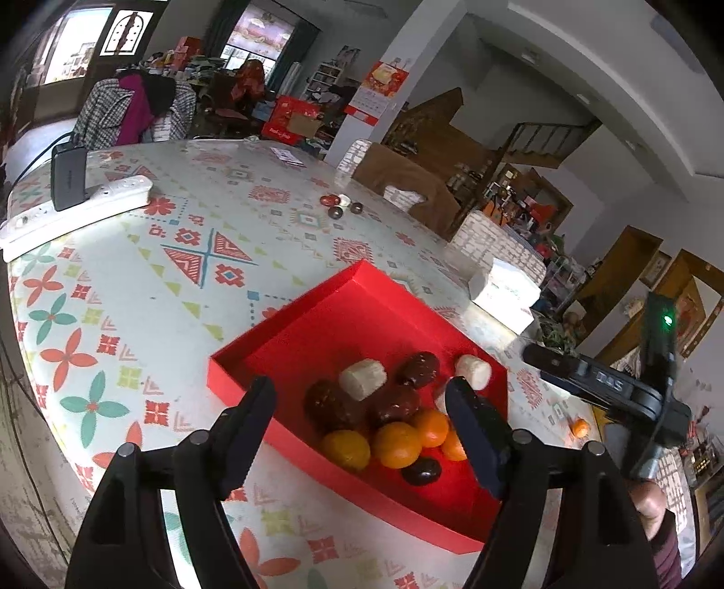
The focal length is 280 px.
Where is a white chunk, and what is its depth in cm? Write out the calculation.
Pixel: (363, 377)
Endpoints: (353, 364), (373, 392)
Size in pixels = sqrt((373 - 353)**2 + (392 - 364)**2) = 34 px
True size ~ 2.6 cm
Distance from the camera = focal length * true size / size in pixels = 280 * 2.6 / 34 = 21.4 cm
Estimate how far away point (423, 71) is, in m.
1.99
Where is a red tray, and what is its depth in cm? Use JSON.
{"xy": [358, 316], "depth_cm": 30.1}
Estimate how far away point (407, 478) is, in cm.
17.2
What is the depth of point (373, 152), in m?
0.92
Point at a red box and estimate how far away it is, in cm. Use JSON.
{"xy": [275, 127], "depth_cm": 223.8}
